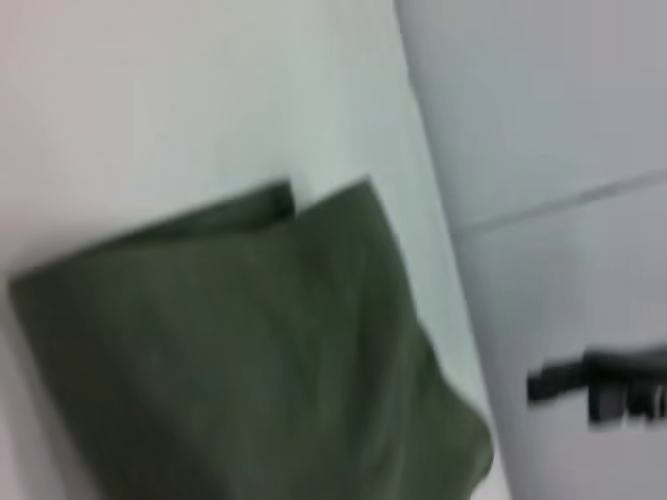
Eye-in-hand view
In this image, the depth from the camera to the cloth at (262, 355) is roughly 10.4 inches.
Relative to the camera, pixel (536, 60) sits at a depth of 30.5 inches.
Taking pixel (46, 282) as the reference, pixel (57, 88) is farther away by 1.7 inches.
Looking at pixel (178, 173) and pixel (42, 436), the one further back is pixel (178, 173).
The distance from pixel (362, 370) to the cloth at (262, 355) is 3.2 inches.
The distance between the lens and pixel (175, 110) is 12.2 inches.
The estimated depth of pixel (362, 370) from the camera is 12.9 inches.
